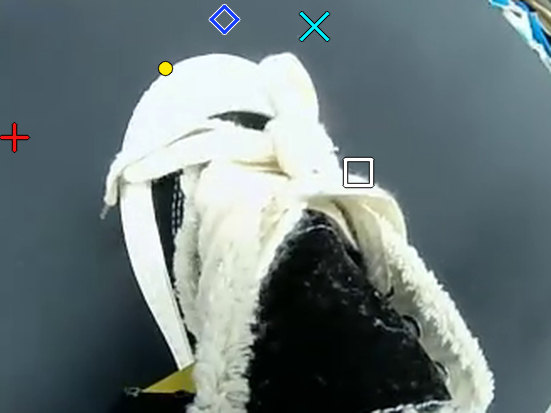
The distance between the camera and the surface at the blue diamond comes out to thirty centimetres.
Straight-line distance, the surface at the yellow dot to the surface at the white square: seventeen centimetres.
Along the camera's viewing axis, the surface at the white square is twenty-six centimetres out.
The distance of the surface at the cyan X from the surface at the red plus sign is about twenty-eight centimetres.
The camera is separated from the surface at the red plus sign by twenty-two centimetres.
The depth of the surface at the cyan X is thirty-one centimetres.
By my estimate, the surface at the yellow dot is twenty-seven centimetres from the camera.
